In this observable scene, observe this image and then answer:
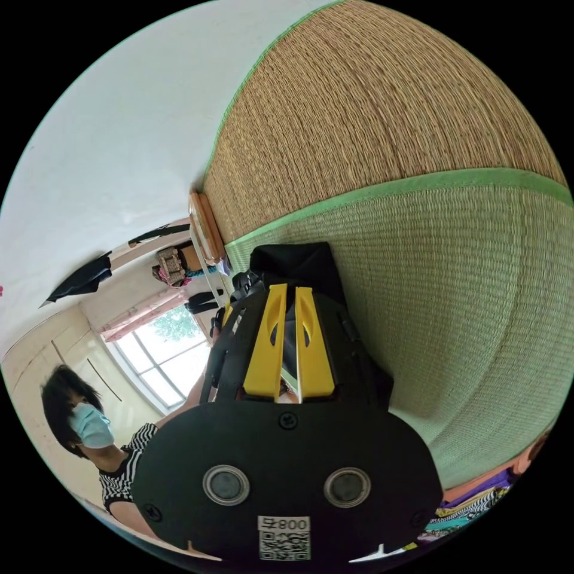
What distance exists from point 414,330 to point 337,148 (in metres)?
0.249

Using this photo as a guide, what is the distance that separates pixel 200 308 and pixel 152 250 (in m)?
1.817

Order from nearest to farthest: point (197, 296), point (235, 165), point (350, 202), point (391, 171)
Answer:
point (391, 171), point (350, 202), point (235, 165), point (197, 296)

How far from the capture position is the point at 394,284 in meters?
0.188

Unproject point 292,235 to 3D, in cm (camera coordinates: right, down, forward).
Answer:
(0.4, -11.0, 31.3)

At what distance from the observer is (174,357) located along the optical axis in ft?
11.999

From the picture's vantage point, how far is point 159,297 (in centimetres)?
292.7

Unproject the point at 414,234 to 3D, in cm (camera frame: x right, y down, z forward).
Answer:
(12.8, -6.0, 14.1)

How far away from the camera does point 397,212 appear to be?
0.145 m

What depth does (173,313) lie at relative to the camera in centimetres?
337.7

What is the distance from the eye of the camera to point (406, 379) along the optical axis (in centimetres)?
22.6

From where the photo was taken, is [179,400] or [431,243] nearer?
[431,243]

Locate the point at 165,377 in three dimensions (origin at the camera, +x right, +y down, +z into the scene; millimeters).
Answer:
(-3487, 2366, 3609)

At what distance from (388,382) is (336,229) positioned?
27.7cm

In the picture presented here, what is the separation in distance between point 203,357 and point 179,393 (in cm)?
161.9

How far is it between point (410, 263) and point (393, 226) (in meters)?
0.044

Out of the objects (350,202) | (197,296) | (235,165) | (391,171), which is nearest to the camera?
(391,171)

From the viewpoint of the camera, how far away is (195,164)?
1.499 ft

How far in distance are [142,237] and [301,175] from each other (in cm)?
150.0

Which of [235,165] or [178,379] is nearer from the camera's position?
[235,165]

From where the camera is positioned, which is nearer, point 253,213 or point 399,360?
point 399,360

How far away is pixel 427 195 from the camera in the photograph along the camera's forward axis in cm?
11.1

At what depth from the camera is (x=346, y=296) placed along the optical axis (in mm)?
270
